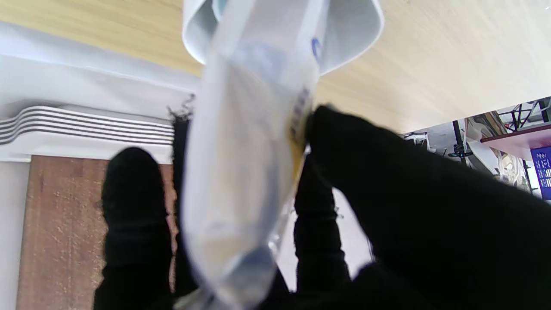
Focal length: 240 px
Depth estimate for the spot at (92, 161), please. around 30.3 cm
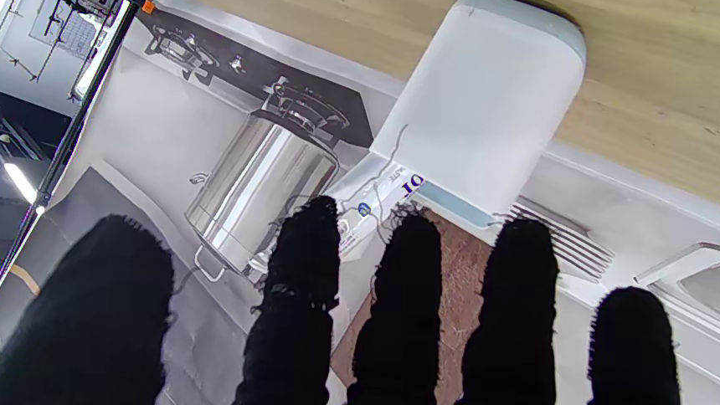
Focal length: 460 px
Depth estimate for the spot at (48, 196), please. around 109.3 cm
